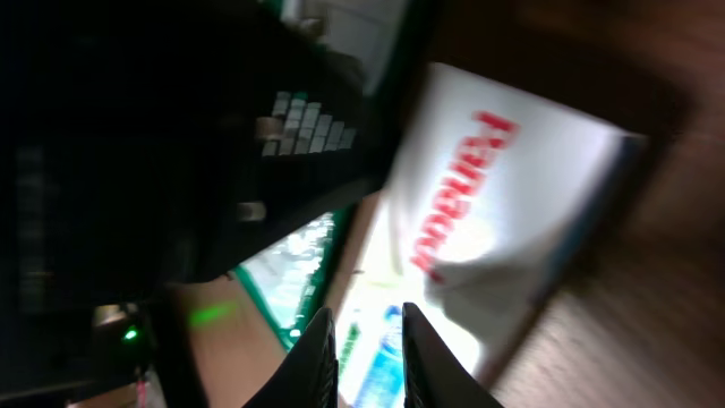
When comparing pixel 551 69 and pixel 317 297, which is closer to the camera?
pixel 551 69

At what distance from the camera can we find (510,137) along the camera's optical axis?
0.272 feet

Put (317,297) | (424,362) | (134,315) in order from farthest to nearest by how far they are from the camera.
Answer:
1. (134,315)
2. (317,297)
3. (424,362)

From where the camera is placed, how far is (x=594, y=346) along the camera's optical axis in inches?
3.79

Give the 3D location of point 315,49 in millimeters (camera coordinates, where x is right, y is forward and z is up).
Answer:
(-10, 82, 34)

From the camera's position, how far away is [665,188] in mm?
84

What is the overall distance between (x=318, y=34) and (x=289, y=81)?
0.078 meters

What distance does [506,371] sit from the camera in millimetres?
114

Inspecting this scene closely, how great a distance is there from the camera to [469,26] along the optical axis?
116mm

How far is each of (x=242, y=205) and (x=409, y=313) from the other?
46 mm

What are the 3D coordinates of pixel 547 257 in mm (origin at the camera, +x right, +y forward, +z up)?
(42, 81, -12)

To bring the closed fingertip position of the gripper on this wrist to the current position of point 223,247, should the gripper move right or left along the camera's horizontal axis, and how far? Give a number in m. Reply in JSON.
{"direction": "left", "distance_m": 0.031}

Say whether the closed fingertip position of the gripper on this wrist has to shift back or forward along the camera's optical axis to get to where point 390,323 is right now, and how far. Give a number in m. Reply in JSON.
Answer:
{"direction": "forward", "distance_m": 0.023}

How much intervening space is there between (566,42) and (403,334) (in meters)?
0.086

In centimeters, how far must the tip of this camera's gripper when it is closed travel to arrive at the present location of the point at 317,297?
8.3

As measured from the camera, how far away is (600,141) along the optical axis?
2.80 inches

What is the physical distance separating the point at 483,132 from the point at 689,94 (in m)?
0.044

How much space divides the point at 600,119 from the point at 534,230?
0.036 meters

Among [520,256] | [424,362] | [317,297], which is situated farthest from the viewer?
[317,297]

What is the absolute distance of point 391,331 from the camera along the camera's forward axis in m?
0.118

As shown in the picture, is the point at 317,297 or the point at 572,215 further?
the point at 317,297

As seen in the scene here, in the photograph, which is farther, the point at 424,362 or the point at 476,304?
the point at 476,304

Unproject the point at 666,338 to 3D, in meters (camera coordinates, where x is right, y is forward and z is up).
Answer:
(0.072, 0.085, -0.032)

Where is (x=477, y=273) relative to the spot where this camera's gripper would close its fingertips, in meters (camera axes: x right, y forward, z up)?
(0.030, -0.001, 0.017)

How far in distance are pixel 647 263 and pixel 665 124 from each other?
0.033m

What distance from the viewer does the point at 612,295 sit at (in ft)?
0.304

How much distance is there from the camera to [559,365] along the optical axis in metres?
0.103
